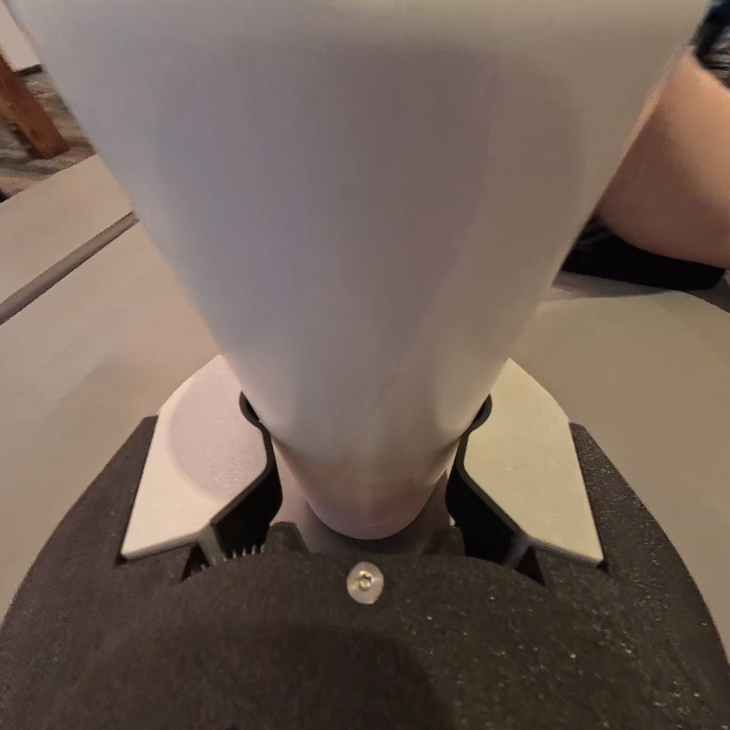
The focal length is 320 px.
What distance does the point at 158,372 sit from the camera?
0.744 ft

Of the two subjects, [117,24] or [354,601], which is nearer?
[117,24]

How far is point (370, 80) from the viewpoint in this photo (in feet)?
0.089

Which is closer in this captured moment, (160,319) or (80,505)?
(80,505)

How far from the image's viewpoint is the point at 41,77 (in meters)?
3.263

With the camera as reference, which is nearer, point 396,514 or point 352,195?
point 352,195

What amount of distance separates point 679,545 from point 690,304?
0.214m

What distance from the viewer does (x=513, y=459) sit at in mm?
75

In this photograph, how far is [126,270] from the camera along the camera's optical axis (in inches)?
11.57

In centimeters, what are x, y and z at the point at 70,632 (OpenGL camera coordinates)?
(-4.3, -3.9, -4.8)

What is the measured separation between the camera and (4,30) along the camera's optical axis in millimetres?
2985

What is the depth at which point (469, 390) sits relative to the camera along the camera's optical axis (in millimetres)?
67

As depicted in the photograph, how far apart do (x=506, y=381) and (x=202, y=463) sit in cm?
8.9

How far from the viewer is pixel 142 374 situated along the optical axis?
225 millimetres

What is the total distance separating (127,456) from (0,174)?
3.206 metres

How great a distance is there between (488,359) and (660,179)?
265 millimetres

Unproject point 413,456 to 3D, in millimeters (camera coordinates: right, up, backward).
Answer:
(13, -23, -81)
